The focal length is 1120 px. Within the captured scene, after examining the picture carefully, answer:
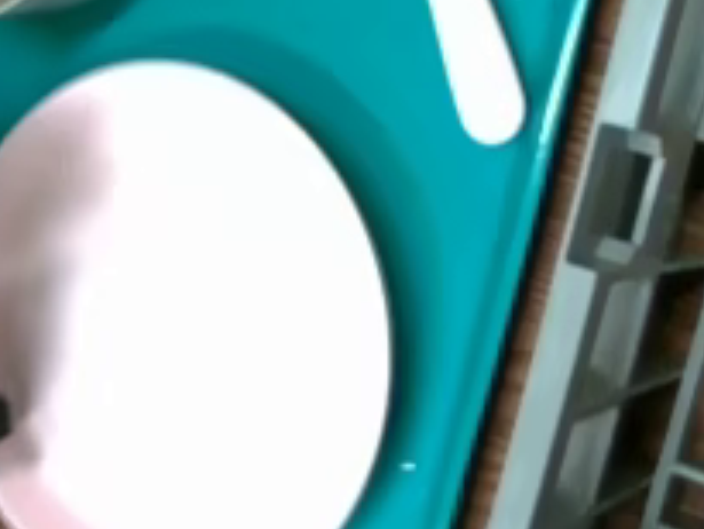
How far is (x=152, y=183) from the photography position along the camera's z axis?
412 millimetres

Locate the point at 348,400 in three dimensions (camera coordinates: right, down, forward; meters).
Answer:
(0.000, 0.045, 0.365)

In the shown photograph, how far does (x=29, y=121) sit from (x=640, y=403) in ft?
0.831

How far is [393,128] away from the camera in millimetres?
360

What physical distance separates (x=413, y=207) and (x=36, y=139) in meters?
0.158

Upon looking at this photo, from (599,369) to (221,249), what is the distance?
0.611 ft

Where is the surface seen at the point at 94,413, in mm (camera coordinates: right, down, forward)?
(-97, 57, 433)

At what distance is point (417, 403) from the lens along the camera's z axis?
1.184 ft

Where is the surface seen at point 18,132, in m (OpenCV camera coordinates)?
(-0.124, -0.049, 0.431)

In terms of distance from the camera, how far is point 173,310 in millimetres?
409

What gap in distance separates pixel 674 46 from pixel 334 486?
19.8 centimetres

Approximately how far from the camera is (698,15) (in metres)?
0.228

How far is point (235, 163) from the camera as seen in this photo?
390 mm

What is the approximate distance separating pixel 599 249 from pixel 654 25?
0.156 feet

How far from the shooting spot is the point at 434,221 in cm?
35.4

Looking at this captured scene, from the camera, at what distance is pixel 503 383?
1.128 feet

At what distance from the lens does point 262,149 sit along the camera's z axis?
0.381m
